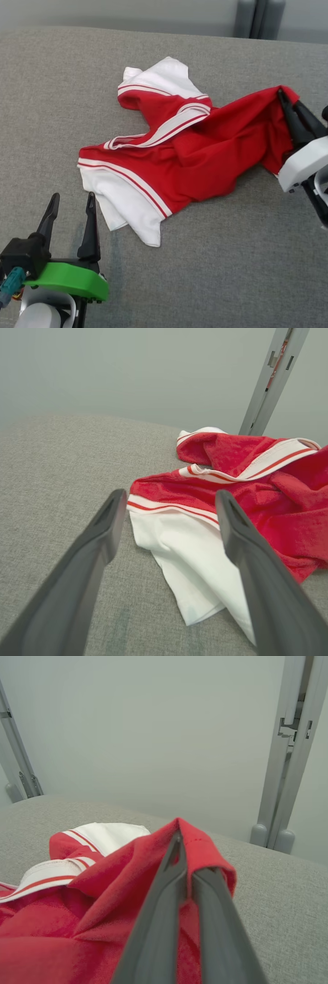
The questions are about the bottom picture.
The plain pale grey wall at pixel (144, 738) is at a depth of 64.6 cm.
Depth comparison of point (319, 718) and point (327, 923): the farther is point (319, 718).
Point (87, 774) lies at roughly 85.9 cm from the camera.
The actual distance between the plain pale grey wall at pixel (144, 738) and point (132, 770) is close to 12.5 cm.
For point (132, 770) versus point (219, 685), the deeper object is point (132, 770).
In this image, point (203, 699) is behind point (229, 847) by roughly 18.5 cm.
